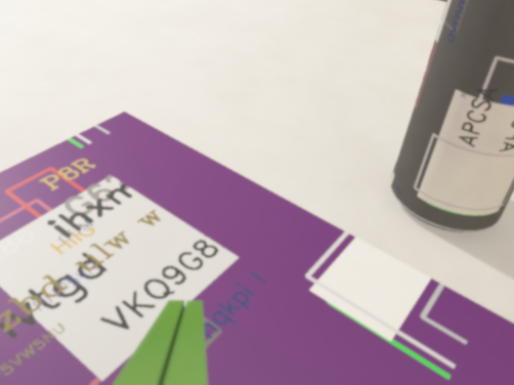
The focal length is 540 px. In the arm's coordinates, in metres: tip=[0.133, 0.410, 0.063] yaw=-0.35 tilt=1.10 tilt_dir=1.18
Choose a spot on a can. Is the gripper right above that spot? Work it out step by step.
Can: pixel (481, 79)
Going straight down, the gripper lands at: (182, 377)
Error right in the picture ≈ 0.106 m
Error up in the picture ≈ 0.103 m
Picture right, in the arm's axes = (cos(yaw), sin(yaw)) = (cos(-0.35), sin(-0.35)) = (0.939, -0.343)
Picture up, in the arm's axes = (-sin(yaw), cos(yaw)) = (0.343, 0.939)
Move = error right × picture right + error up × picture up = 0.106 × (0.939, -0.343) + 0.103 × (0.343, 0.939) = (0.135, 0.060) m
Goal = tip + move = (0.133, 0.410) + (0.135, 0.060) = (0.268, 0.470) m
Distance to move = √(0.135² + 0.060²) = 0.148 m
Lined up (within 0.02 m)? 0.148 ≥ 0.02, so no
